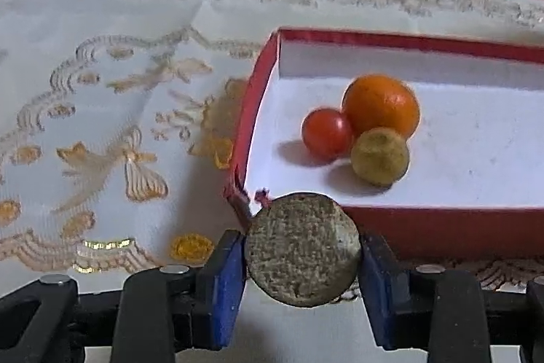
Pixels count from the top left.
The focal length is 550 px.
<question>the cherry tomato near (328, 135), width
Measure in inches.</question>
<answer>Approximately 1.0 inches.</answer>
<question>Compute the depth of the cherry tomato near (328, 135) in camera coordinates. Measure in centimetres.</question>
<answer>Approximately 28.2 centimetres.</answer>
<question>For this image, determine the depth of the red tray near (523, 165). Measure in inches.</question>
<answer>Approximately 11.6 inches.</answer>
